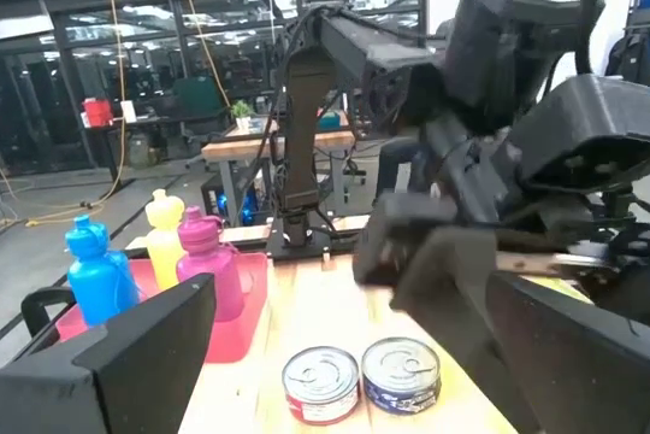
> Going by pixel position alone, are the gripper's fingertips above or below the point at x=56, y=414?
above
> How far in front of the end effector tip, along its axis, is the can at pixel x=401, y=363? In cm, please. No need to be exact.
25 cm
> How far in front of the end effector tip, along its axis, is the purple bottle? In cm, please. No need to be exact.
33 cm
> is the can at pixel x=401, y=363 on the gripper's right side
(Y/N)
Y
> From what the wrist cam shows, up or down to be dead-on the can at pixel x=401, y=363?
down
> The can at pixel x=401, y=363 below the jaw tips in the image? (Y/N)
Y
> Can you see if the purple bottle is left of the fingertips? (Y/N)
Y
